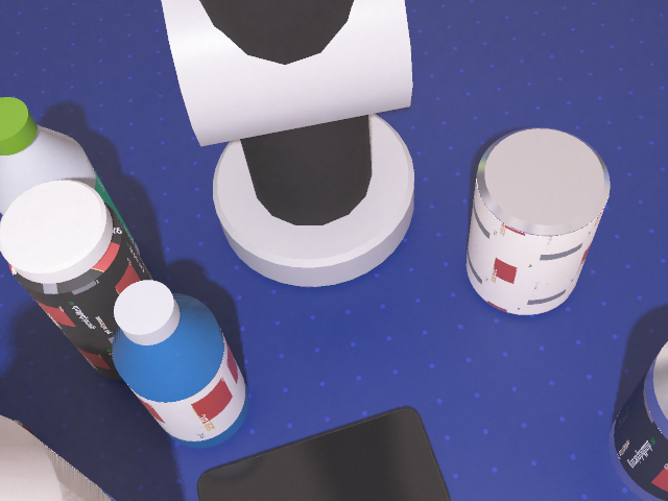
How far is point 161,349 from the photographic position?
1.395 feet

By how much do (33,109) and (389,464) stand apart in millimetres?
402

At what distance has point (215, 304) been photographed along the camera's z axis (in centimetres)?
57.3

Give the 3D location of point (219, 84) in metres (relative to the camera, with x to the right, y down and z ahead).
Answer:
(-0.056, -0.082, 0.414)

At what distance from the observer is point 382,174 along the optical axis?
573mm

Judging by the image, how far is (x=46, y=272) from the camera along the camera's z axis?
0.422m

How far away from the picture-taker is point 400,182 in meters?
0.569

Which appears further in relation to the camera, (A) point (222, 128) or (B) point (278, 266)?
(B) point (278, 266)

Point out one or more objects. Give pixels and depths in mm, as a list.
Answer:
- jar [72,262]: 423 mm
- bottle [179,364]: 433 mm
- can [533,218]: 460 mm

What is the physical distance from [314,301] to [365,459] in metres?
0.116

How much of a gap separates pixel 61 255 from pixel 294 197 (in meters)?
0.158

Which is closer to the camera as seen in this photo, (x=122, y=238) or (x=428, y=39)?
(x=122, y=238)

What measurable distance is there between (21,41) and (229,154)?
0.250m

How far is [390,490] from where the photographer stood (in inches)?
19.47

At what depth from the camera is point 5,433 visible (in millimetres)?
283

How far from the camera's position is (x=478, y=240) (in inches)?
20.04

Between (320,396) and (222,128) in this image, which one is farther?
(320,396)

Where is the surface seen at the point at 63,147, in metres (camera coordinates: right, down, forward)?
(-0.155, -0.059, 0.483)
